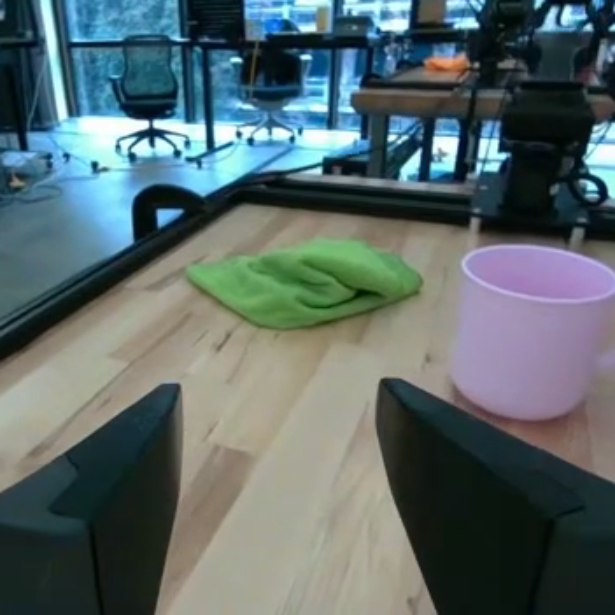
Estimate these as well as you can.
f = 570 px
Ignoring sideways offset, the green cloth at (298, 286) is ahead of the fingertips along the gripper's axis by 14.0 in.
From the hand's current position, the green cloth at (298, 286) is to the right.
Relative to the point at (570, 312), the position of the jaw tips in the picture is lower.
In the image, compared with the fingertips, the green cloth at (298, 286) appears higher.
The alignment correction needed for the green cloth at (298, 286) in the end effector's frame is 2.0 in right and 3.6 in down.
